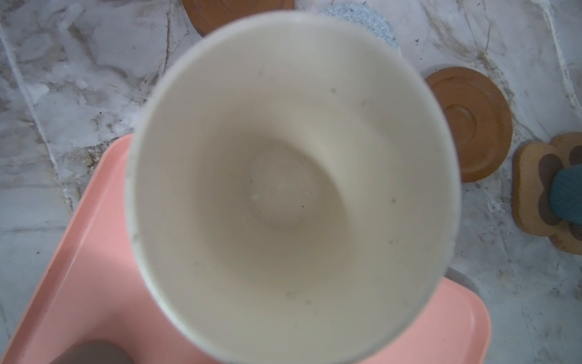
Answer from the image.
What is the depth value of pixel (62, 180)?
0.183m.
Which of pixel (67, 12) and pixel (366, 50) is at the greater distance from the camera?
Pixel (67, 12).
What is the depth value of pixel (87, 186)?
0.172m.
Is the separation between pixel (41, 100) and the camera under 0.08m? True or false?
False.
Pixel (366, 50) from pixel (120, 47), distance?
0.246m.
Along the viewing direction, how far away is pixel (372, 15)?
0.213m.
